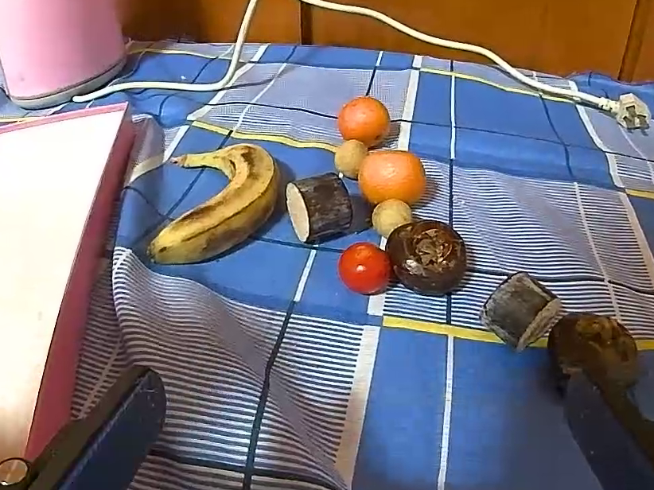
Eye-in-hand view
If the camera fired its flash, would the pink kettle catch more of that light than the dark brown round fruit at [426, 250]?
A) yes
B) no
B
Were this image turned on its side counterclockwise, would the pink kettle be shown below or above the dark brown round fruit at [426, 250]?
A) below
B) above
A
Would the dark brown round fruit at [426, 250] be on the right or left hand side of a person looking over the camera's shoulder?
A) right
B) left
A
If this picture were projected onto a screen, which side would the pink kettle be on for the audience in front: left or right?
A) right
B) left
B
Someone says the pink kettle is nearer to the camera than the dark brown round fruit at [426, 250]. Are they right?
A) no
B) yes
A
